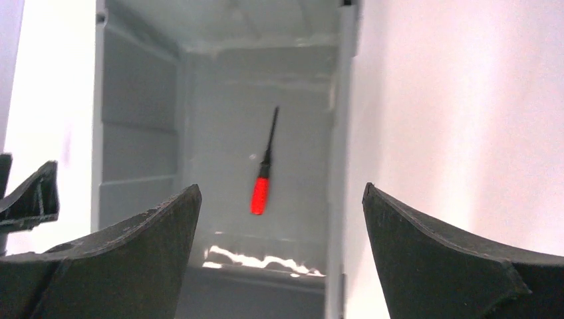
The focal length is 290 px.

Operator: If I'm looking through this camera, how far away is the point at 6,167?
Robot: 44.0cm
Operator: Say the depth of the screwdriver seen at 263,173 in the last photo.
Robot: 44.3cm
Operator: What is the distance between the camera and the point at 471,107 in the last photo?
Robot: 39.3cm
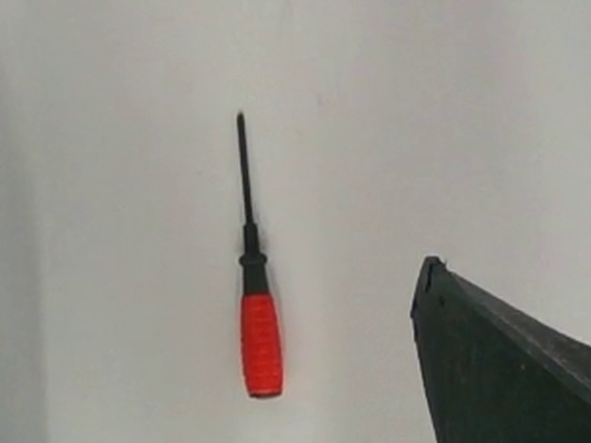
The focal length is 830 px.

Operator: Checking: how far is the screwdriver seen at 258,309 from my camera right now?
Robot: 46.8cm
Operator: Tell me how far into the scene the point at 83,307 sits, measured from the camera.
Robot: 48.3cm
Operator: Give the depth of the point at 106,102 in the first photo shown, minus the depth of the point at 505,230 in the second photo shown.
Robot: -16.2cm
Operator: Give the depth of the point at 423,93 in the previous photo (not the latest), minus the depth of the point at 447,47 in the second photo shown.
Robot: -10.3cm
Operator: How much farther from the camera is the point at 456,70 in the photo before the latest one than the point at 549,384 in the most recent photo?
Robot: 29.6cm
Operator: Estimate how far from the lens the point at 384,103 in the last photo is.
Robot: 50.3cm
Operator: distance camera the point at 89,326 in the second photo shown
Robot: 48.2cm
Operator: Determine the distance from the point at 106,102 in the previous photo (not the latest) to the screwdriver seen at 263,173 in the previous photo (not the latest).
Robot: 22.6cm
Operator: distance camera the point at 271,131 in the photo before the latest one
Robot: 44.8cm
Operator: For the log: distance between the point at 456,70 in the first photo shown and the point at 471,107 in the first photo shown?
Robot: 5.6cm
